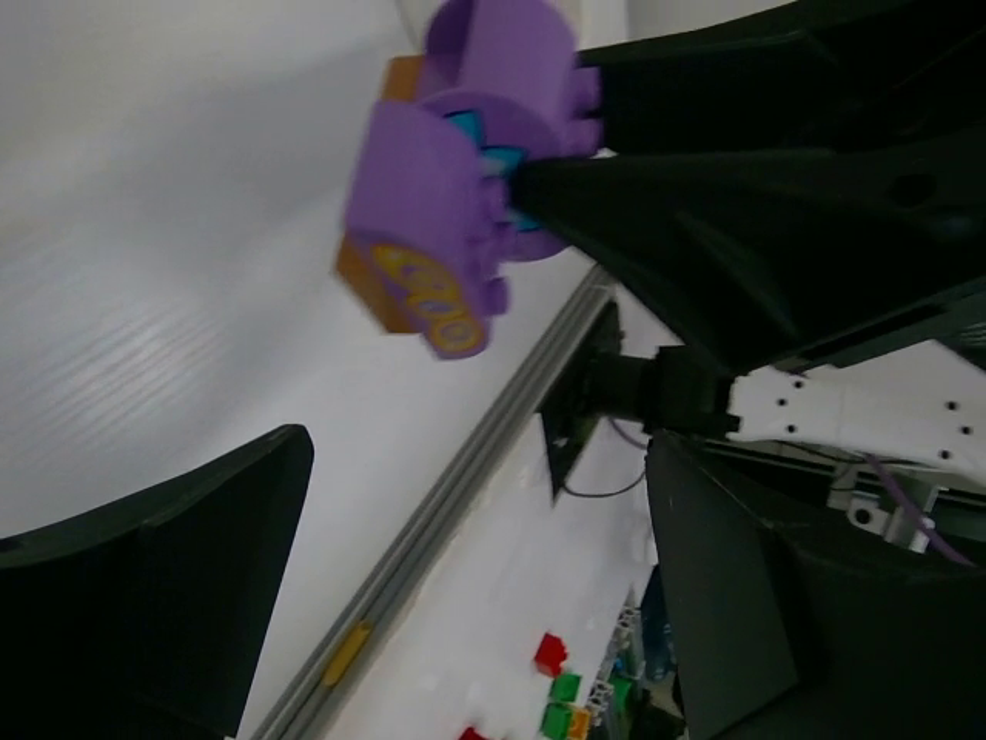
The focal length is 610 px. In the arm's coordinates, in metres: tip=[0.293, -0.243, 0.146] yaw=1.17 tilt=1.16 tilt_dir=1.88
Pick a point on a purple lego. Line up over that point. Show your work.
Purple lego: at (504, 99)
Spot straight below the gripper: (149, 374)
Error right in the picture: about -0.003 m
Error up in the picture: about 0.077 m
Picture right, in the arm's axes = (cos(yaw), sin(yaw)) = (cos(1.17), sin(1.17)) = (0.390, 0.921)
Picture up, in the arm's axes = (-sin(yaw), cos(yaw)) = (-0.921, 0.390)
Move = error right * picture right + error up * picture up = -0.003 * (0.390, 0.921) + 0.077 * (-0.921, 0.390) = (-0.072, 0.027) m
Goal = tip + move = (0.293, -0.243) + (-0.072, 0.027) = (0.221, -0.216) m
Length of the move = sqrt((-0.072)^2 + 0.027^2) = 0.077 m
Lined up already (within 0.02 m)? 0.077 >= 0.02, so no
